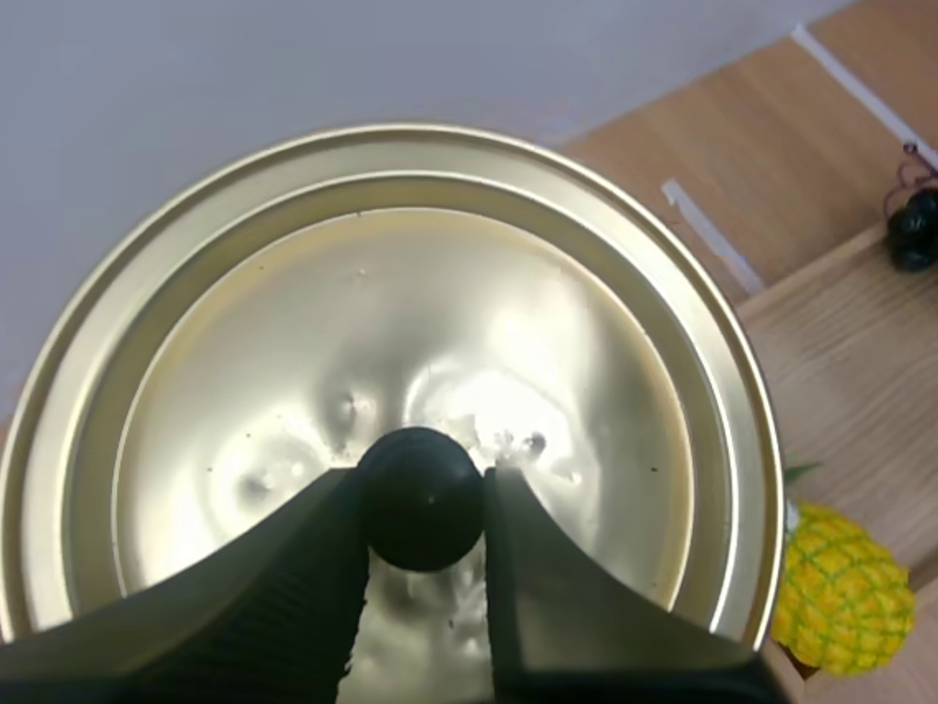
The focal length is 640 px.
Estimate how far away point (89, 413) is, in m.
0.143
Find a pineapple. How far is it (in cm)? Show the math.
Pixel: (846, 599)
Edges: (835, 672), (857, 524)
Span in pixels = √((857 - 835)² + (672 - 524)²) = 150 px
Actual span ≈ 5.8 cm
Depth = focal length · actual span / span in pixels = 640 · 5.8 / 150 = 24.7 cm
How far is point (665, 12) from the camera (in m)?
0.351
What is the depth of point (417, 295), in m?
0.160
